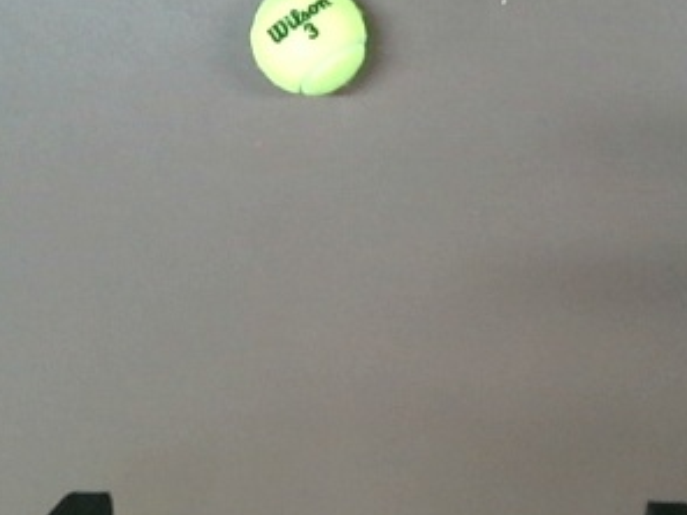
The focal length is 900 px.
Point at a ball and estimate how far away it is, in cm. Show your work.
Position in the image: (307, 38)
Opposite edges: (251, 37), (365, 37)
Span in the image = 365 - 251 = 114 px
Actual span ~ 6.7 cm
Depth = focal length * actual span / span in the image = 900 * 6.7 / 114 = 52.9 cm
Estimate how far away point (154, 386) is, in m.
0.626
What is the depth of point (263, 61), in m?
0.537
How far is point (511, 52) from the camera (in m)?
0.580
